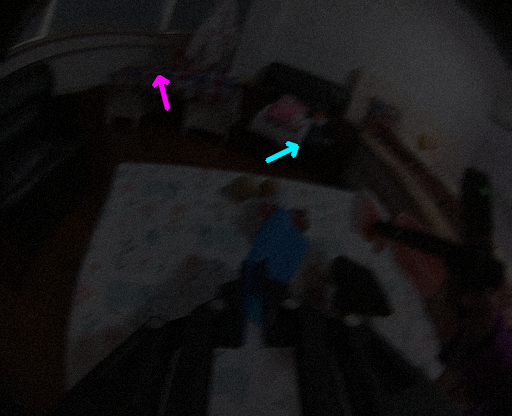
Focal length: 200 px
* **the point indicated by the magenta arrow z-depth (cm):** 110.2
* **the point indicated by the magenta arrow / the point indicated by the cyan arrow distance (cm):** 118.5
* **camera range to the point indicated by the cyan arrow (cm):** 129.8
